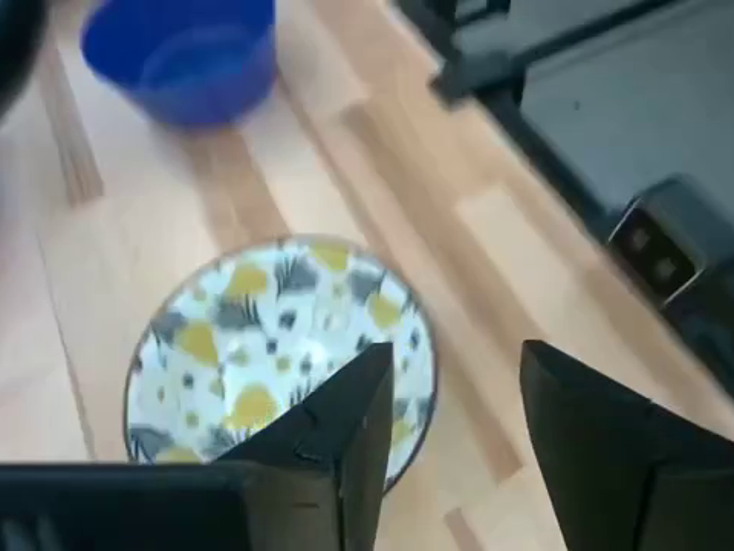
Is the blue bowl located at (184,52) on the gripper's right or left side?
(A) left
(B) right
Answer:
(A)
Figure out the distance from the fingertips to the white floral-patterned mini bowl located at (276,314).
(A) 27.6 centimeters
(B) 14.8 centimeters
Answer:
(B)
How far in front of the tool tip does the blue bowl located at (184,52) sit along the gripper's axis, ignoring sideways offset?
(A) 27.9 centimeters
(B) 96.5 centimeters
(C) 42.1 centimeters
(D) 63.8 centimeters
Answer:
(A)
How much do I need to move up or down, in my own frame, to center the gripper on the blue bowl located at (184,52)?
(A) up: 8.8 centimeters
(B) down: 8.8 centimeters
Answer:
(A)
